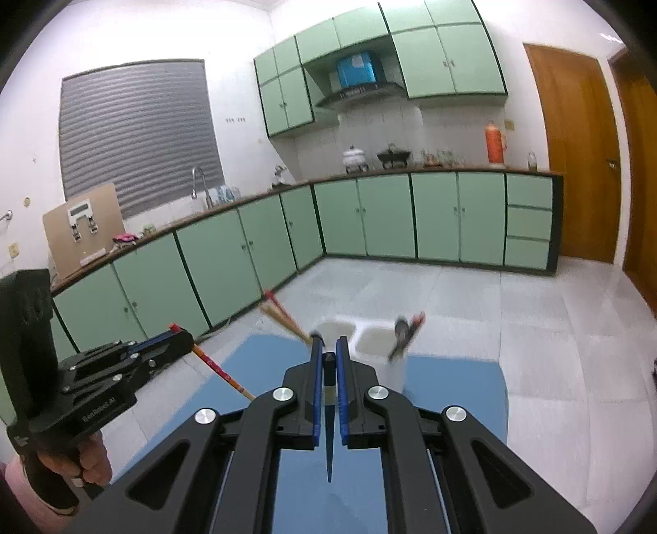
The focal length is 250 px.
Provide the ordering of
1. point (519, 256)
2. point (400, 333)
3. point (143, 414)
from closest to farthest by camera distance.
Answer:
point (400, 333)
point (143, 414)
point (519, 256)

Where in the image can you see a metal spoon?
(400, 329)

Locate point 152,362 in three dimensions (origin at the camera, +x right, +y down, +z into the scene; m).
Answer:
(-0.118, 0.056, 0.134)

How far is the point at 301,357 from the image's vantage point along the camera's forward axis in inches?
20.30

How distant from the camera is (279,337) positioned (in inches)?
23.60

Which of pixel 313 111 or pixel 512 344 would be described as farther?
pixel 313 111

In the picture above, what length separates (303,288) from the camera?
2013mm

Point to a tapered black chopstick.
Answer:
(329, 436)

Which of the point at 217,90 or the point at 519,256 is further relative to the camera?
the point at 217,90

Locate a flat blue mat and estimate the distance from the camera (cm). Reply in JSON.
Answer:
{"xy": [456, 394], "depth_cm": 34.9}

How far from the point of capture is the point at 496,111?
1.448 meters

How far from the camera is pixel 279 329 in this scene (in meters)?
1.539

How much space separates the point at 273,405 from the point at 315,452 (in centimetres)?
31.9

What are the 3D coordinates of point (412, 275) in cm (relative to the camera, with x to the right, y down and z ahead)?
(64.4, -3.2, 186.6)

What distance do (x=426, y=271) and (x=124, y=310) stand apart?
2.089m

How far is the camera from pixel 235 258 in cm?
166.2

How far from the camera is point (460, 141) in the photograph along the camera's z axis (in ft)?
5.861

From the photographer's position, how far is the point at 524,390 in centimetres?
73.6

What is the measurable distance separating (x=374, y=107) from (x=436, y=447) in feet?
8.832

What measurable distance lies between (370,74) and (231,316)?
2319mm
